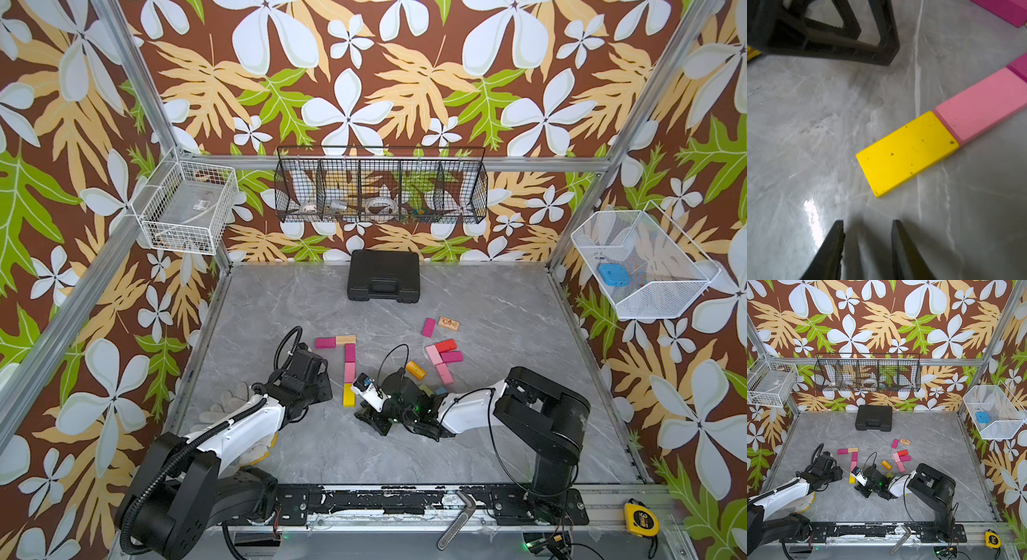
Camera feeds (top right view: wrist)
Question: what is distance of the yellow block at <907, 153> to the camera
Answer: 0.104 metres

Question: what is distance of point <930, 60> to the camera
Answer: 0.152 metres

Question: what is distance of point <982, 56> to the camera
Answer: 0.150 metres

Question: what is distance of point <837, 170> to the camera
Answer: 0.116 metres

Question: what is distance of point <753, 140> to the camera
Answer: 0.129 metres

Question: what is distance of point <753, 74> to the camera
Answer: 0.161 metres

